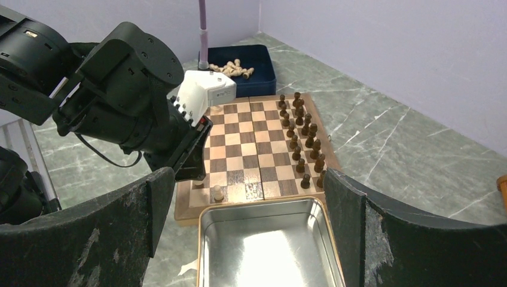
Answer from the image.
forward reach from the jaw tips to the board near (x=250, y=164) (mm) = 191
